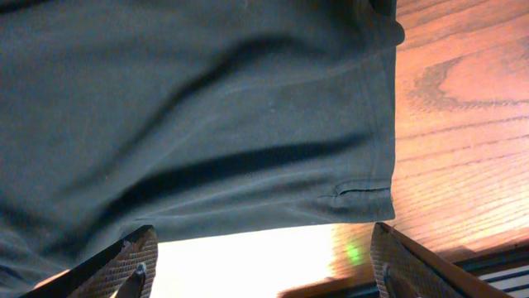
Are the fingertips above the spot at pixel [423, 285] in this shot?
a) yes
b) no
a

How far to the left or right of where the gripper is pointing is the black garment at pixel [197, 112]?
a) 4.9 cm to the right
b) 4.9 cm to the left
b

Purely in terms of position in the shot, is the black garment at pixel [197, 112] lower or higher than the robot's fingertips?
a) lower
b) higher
b

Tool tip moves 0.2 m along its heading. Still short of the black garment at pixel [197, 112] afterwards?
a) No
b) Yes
a

